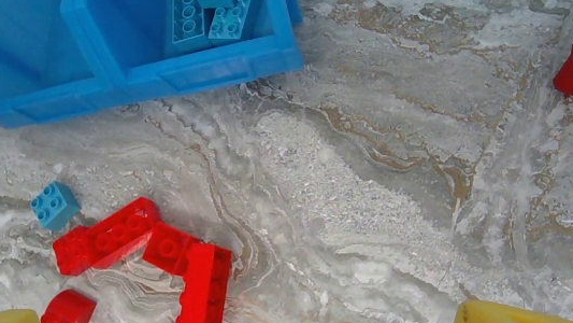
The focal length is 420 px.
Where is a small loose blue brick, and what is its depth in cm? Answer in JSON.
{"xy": [55, 204], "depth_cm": 37.6}
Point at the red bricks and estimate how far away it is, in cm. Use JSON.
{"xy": [167, 263], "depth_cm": 31.9}
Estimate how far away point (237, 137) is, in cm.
35.6
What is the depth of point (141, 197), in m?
0.342
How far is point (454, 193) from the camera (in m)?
0.285
